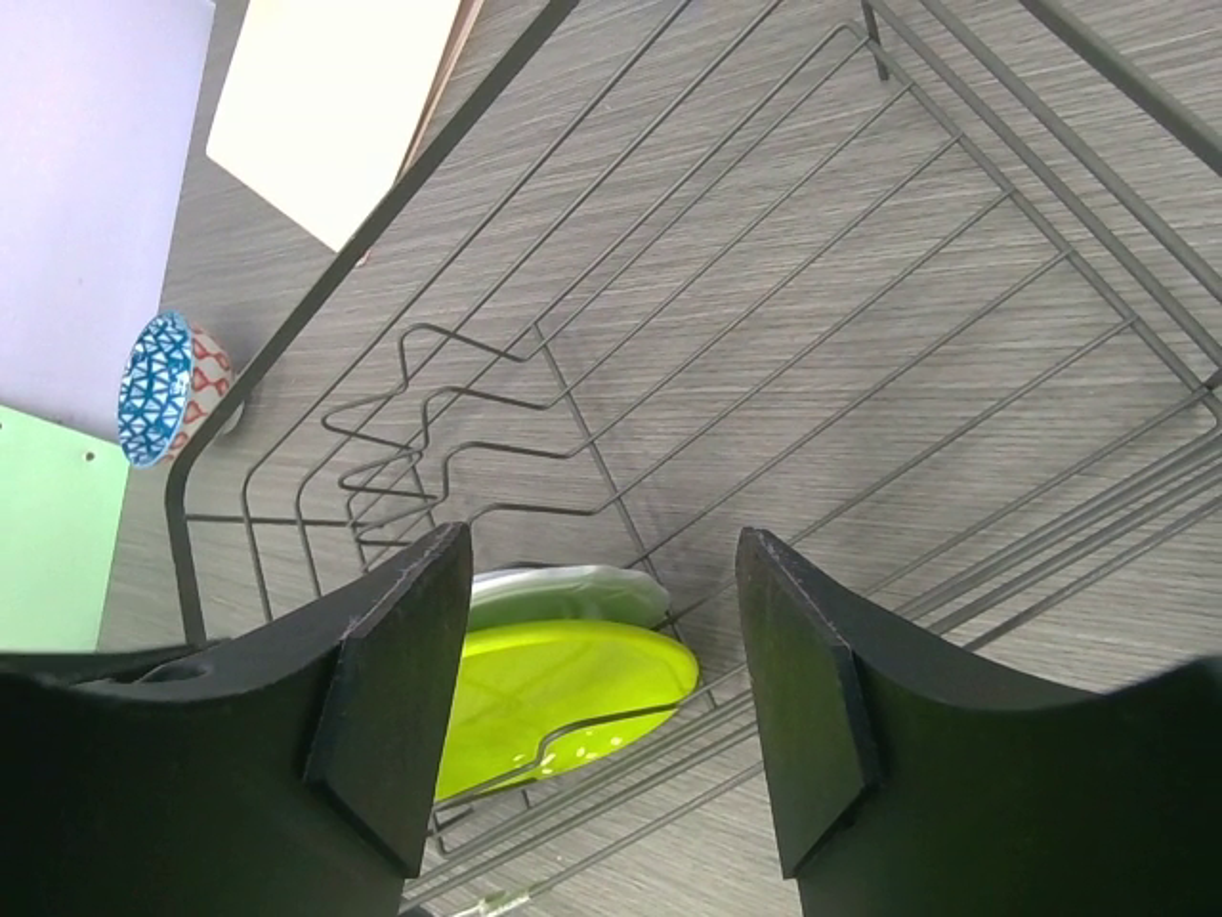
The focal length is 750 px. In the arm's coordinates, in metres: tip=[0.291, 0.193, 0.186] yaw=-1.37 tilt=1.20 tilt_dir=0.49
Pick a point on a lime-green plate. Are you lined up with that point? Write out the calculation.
Lime-green plate: at (575, 694)
Where the gripper would land, going straight down: (875, 590)
Offset right in the picture ≈ -0.087 m
Offset up in the picture ≈ -0.038 m
Picture right, in the arm's axes = (cos(yaw), sin(yaw)) = (cos(-1.37), sin(-1.37)) = (0.199, -0.980)
Picture up, in the arm's axes = (-sin(yaw), cos(yaw)) = (0.980, 0.199)
Move = offset right × picture right + offset up × picture up = -0.087 × (0.199, -0.980) + (-0.038) × (0.980, 0.199) = (-0.055, 0.078) m
New position = tip + move = (0.291, 0.193) + (-0.055, 0.078) = (0.236, 0.271) m
Length of the move = √((-0.055)² + 0.078²) = 0.095 m
Lined up (within 0.02 m)? 0.095 ≥ 0.02, so no
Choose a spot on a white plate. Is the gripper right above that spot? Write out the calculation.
White plate: at (558, 591)
Where the gripper would land, going straight down: (875, 590)
Offset right in the picture ≈ -0.066 m
Offset up in the picture ≈ -0.004 m
Picture right, in the arm's axes = (cos(yaw), sin(yaw)) = (cos(-1.37), sin(-1.37)) = (0.199, -0.980)
Picture up, in the arm's axes = (-sin(yaw), cos(yaw)) = (0.980, 0.199)
Move = offset right × picture right + offset up × picture up = -0.066 × (0.199, -0.980) + (-0.004) × (0.980, 0.199) = (-0.017, 0.064) m
New position = tip + move = (0.291, 0.193) + (-0.017, 0.064) = (0.274, 0.257) m
Length of the move = √((-0.017)² + 0.064²) = 0.066 m
Lined up (within 0.02 m)? 0.066 ≥ 0.02, so no
